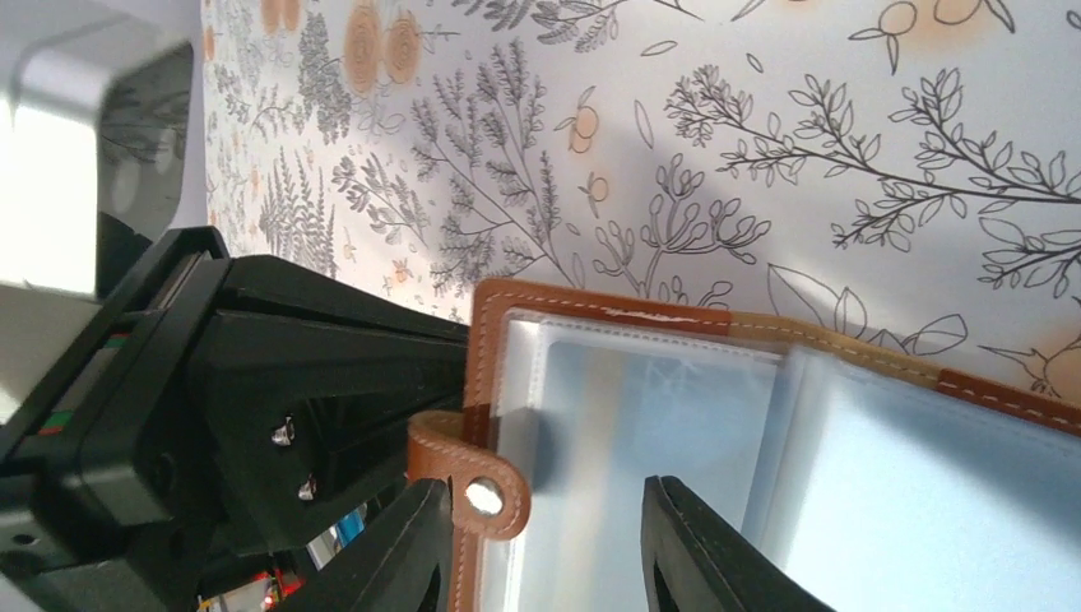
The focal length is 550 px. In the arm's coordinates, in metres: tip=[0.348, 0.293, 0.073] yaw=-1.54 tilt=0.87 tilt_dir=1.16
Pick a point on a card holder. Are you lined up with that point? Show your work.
Card holder: at (899, 490)
Going straight down, the gripper lands at: (688, 449)
Offset right in the picture: about 0.037 m
Offset up in the picture: about -0.002 m
Picture right, in the arm's axes = (cos(yaw), sin(yaw)) = (cos(-1.54), sin(-1.54)) = (0.031, -1.000)
Picture up, in the arm's axes = (-sin(yaw), cos(yaw)) = (1.000, 0.031)
Move = offset right * picture right + offset up * picture up = 0.037 * (0.031, -1.000) + (-0.002) * (1.000, 0.031) = (-0.001, -0.037) m
New position = tip + move = (0.348, 0.293) + (-0.001, -0.037) = (0.347, 0.256) m
Distance to move = sqrt((-0.001)^2 + (-0.037)^2) = 0.037 m
Lined up (within 0.02 m)? 0.037 >= 0.02, so no
